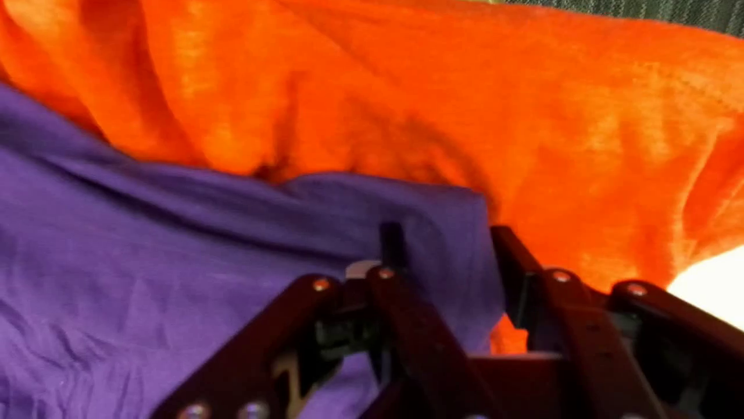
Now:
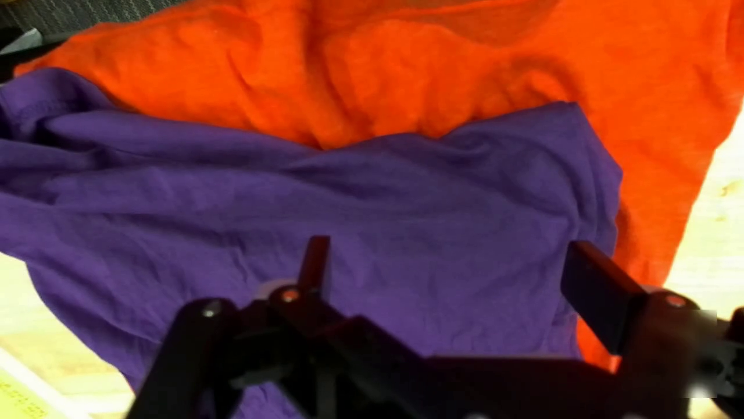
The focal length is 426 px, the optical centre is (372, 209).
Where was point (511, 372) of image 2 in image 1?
on the gripper
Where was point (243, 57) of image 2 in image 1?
out of view
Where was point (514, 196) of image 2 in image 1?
hidden
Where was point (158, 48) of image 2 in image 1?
out of view
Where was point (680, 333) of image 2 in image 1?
on the gripper
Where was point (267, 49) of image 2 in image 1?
out of view
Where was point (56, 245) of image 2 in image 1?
out of view
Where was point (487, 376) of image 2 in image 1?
on the gripper
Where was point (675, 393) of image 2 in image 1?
on the gripper
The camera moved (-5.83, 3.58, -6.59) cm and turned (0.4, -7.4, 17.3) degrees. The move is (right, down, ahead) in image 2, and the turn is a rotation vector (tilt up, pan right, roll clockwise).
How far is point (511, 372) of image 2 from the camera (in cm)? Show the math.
In image 1: it moves with the camera, so can't triangulate
Depth by eye ≈ 9.1 cm
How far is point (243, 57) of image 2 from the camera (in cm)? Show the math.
In image 1: out of view, so can't triangulate
Depth by eye ≈ 21.8 cm
